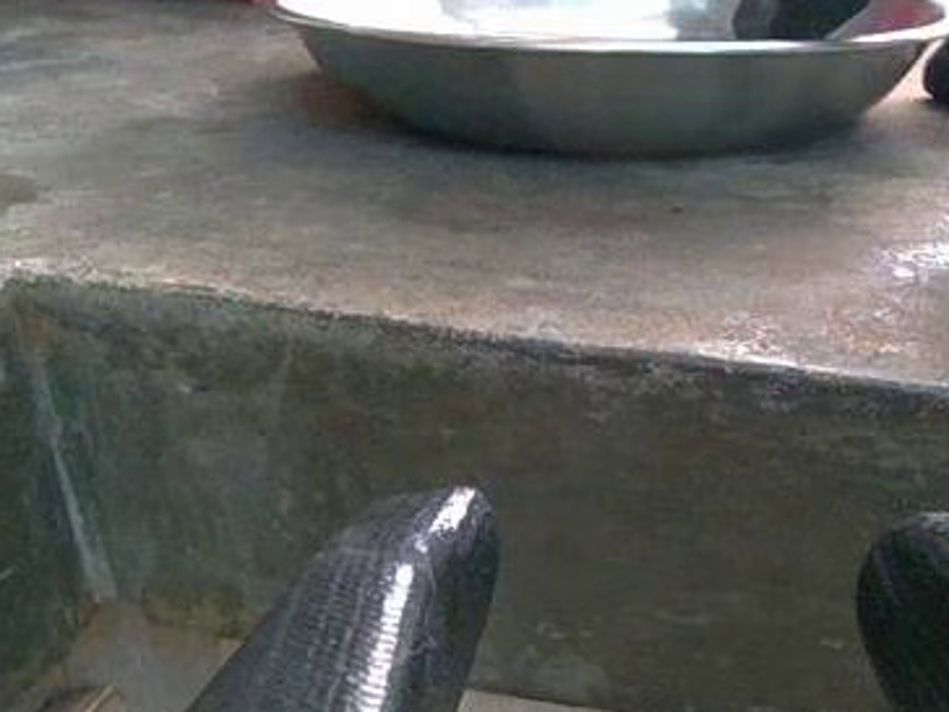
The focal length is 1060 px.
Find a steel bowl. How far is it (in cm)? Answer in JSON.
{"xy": [580, 50], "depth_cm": 21.3}
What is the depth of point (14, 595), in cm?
19.4
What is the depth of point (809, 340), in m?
0.164
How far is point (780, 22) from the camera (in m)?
0.279
